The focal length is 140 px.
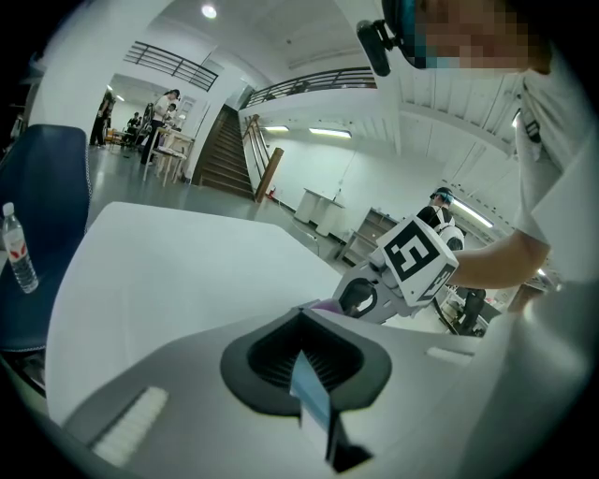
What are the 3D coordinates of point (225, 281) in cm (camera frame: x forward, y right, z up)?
(22.8, -13.0, -7.4)

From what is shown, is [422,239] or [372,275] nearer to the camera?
[422,239]

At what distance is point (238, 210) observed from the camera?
1911 millimetres

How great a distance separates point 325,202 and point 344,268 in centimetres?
172.5

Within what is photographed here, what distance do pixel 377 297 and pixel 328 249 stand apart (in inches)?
89.62

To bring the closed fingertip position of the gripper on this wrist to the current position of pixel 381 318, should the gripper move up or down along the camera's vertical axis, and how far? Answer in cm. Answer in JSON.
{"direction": "down", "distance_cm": 5.5}

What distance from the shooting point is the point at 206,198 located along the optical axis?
5.570 feet

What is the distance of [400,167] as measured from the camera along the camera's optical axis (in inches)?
95.19

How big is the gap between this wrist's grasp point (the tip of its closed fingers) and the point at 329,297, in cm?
25.5

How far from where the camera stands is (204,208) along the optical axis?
1423mm

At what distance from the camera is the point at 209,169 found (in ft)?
7.30

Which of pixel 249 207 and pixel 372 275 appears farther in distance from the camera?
pixel 249 207

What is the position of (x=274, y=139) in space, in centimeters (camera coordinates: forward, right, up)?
(446.4, -87.2, 359.2)

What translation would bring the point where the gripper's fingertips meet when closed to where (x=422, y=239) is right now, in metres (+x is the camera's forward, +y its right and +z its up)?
(0.021, 0.132, 0.052)

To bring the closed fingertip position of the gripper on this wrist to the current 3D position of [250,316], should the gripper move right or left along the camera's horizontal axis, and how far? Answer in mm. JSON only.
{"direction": "left", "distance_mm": 81}

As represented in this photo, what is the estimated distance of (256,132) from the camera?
3450mm

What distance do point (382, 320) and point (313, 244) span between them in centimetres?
195.0

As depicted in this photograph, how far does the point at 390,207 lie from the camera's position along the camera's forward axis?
2.57 m

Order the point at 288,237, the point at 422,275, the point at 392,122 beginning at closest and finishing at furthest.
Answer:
1. the point at 422,275
2. the point at 288,237
3. the point at 392,122

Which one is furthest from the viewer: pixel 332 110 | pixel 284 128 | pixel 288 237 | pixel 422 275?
pixel 284 128

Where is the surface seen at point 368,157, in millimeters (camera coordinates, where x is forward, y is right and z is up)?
(2797, 1592, 1874)

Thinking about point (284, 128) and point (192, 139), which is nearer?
point (192, 139)

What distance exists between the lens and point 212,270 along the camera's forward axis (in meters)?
0.23

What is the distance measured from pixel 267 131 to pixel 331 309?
6.42 metres

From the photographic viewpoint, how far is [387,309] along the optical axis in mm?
161

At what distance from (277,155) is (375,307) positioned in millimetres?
3188

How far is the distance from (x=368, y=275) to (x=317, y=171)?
3.86 m
